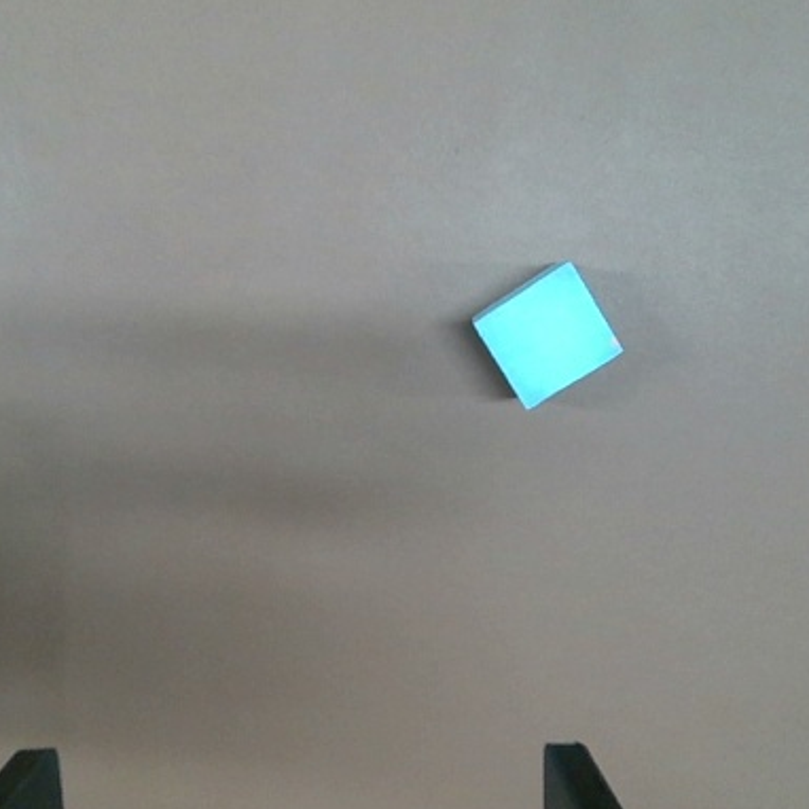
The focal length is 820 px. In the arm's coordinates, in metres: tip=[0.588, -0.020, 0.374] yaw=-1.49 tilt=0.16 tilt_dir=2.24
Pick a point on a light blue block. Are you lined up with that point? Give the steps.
Light blue block: pixel (549, 335)
Going straight down, the gripper lands at: (414, 434)
Error right in the image ≈ 0.078 m
Error up in the image ≈ 0.066 m
Image right, in the arm's axes = (cos(yaw), sin(yaw)) = (cos(-1.49), sin(-1.49)) = (0.081, -0.997)
Image up, in the arm's axes = (-sin(yaw), cos(yaw)) = (0.997, 0.081)
Move = error right × image right + error up × image up = 0.078 × (0.081, -0.997) + 0.066 × (0.997, 0.081) = (0.072, -0.072) m
Target = tip + move = (0.588, -0.020) + (0.072, -0.072) = (0.660, -0.092) m
Distance to move = √(0.072² + (-0.072)²) = 0.102 m
Lined up (within 0.02 m)? 0.102 ≥ 0.02, so no
